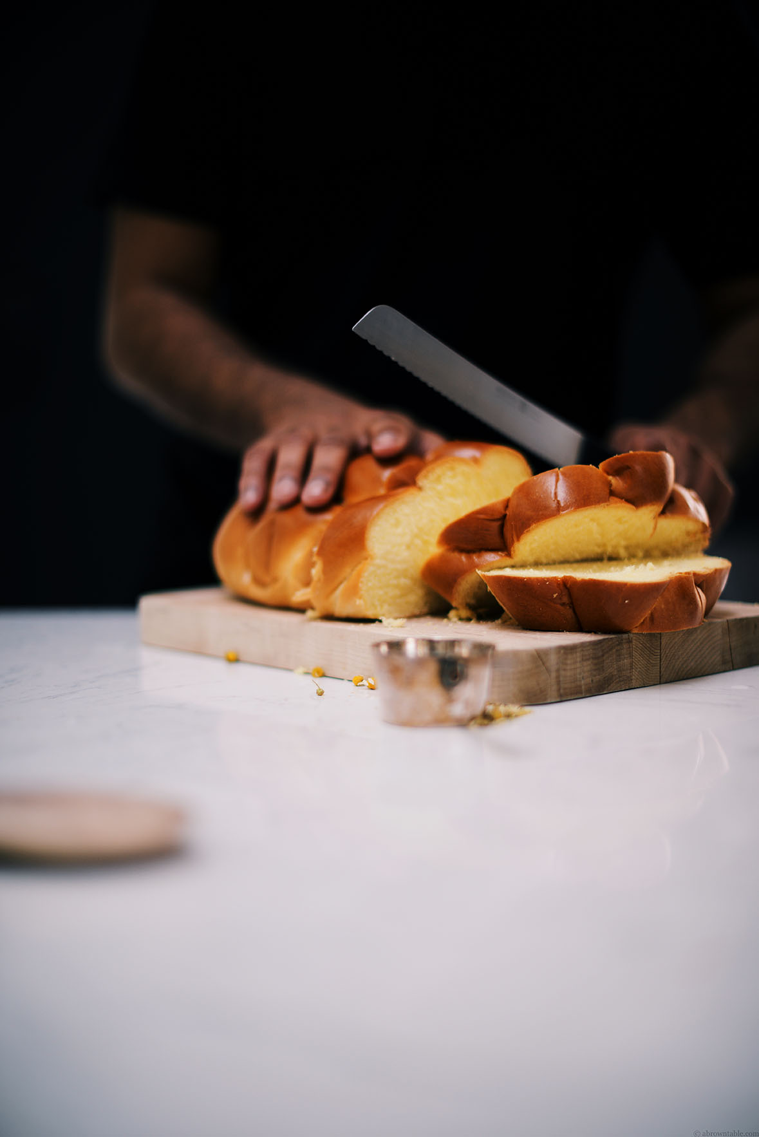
Query: Quick sanity check: the point at (x=344, y=114) more than 200 cm out from the camera? Yes or no?
Result: No
Query: Which has more distance from the camera: the stainless steel cup or the bread knife?
Result: That's the bread knife.
Query: is the camera less than 39 cm away from the challah loaf at (x=362, y=534)
Yes or no?
Result: No
Query: How far is the point at (x=427, y=53) from where the picture was taken?
Result: The point at (x=427, y=53) sits about 119.4 cm away.
